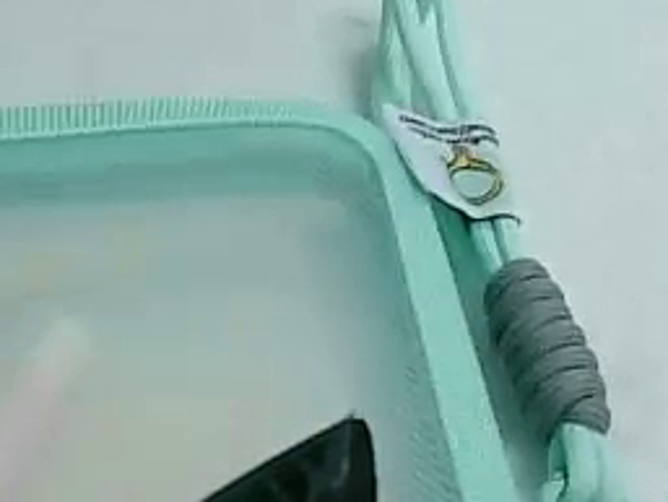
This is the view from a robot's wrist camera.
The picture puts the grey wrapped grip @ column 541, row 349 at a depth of 21.0 cm.
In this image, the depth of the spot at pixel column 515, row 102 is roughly 26.6 cm.
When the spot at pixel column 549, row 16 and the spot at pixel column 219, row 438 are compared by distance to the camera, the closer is the spot at pixel column 219, row 438.
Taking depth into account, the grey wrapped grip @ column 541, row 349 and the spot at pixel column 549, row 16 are 10.4 cm apart.
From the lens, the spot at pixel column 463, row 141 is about 24.6 cm away.
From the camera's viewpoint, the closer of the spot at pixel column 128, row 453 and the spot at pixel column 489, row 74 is the spot at pixel column 128, row 453.
